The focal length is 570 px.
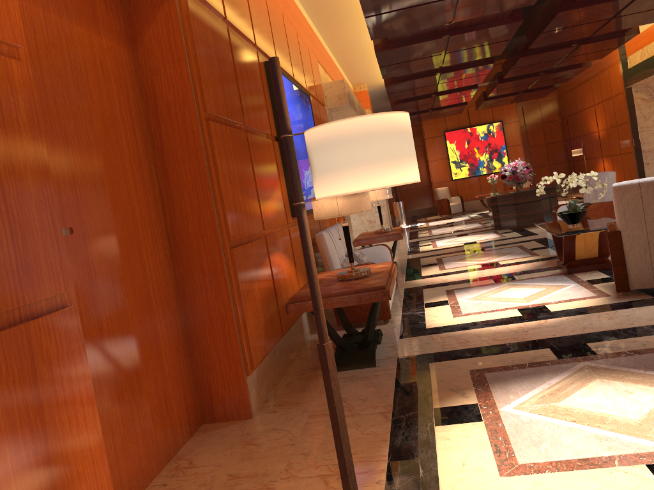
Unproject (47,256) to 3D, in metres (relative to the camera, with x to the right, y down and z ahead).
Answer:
(-0.87, 0.11, 1.77)

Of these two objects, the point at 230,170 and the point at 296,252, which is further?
the point at 296,252

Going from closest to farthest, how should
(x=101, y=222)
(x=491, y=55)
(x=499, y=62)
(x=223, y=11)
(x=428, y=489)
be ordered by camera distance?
(x=428, y=489), (x=101, y=222), (x=223, y=11), (x=491, y=55), (x=499, y=62)

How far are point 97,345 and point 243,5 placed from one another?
3270mm

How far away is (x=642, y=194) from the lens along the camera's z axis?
4.52 meters

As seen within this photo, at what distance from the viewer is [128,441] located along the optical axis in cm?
269

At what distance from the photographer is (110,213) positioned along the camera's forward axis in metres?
2.87

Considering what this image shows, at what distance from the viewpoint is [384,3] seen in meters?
6.30

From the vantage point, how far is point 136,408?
2809mm

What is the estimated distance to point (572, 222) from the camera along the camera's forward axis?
20.1ft

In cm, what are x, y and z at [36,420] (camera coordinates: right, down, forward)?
(-82, 56, 160)

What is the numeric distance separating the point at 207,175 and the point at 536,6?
948cm

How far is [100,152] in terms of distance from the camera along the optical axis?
287 centimetres

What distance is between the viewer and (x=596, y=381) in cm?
310

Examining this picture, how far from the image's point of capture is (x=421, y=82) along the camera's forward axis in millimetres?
11678

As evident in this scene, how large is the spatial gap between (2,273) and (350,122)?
104cm

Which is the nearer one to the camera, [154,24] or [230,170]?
[154,24]

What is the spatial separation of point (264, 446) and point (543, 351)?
6.33ft

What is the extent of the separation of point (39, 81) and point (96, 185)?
54 centimetres

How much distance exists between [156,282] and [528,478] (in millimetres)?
2135

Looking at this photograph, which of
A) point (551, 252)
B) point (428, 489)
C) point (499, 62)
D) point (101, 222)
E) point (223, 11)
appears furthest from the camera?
point (499, 62)

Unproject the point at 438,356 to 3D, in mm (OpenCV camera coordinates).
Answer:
(795, 956, 4036)

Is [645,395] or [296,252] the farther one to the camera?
[296,252]
